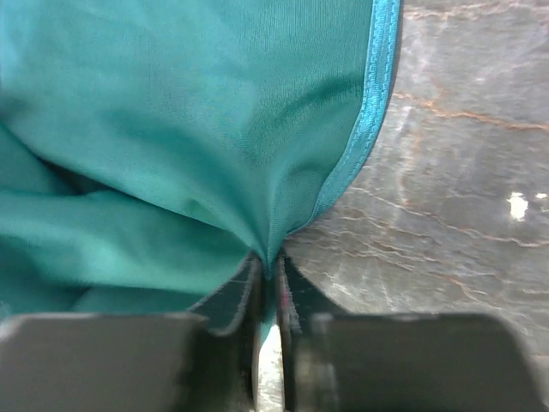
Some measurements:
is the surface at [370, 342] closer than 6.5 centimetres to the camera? yes
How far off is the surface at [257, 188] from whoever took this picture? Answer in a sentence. I'd estimate 14.3 centimetres.
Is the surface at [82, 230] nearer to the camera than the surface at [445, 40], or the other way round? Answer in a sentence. That's the surface at [445, 40].
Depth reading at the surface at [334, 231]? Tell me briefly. Estimated at 14.1 centimetres.
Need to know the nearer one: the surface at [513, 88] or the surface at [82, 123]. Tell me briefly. The surface at [513, 88], by the look of it.
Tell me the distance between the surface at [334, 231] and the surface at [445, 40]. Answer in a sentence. That's roughly 7.8 centimetres.
